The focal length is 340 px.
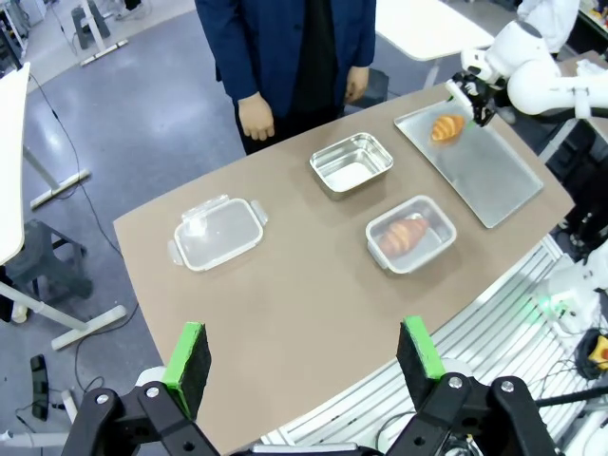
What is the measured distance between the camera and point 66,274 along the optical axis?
1369 mm

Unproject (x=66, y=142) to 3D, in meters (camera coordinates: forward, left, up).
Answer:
(2.015, 1.717, 0.658)

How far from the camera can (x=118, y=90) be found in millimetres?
2244

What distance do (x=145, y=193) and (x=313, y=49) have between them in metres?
1.471

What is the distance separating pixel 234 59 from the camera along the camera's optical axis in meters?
0.666

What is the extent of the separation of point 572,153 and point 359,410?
239.3 cm

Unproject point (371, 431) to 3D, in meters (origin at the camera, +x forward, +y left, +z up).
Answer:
(0.696, -0.157, -0.459)

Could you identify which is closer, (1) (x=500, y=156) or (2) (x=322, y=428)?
(2) (x=322, y=428)

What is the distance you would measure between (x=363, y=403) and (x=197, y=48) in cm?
280.6

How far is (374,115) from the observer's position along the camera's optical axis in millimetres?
955

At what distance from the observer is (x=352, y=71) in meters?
0.887

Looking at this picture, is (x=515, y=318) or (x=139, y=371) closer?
(x=515, y=318)

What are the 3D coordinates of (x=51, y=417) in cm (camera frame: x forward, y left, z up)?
(127.0, 132.5, -96.9)

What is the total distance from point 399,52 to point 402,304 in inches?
101.87

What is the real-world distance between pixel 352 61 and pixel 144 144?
5.332 feet

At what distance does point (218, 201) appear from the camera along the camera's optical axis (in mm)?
792

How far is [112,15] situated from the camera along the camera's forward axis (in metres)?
2.913

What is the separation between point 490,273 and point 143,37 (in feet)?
10.875

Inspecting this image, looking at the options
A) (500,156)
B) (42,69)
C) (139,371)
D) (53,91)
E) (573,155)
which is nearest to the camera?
(500,156)

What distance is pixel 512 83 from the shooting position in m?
0.563

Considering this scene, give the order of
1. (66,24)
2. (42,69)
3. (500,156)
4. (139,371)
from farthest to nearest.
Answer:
(66,24)
(42,69)
(139,371)
(500,156)

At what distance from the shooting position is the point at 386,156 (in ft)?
2.684

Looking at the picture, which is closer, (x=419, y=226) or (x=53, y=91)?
(x=419, y=226)
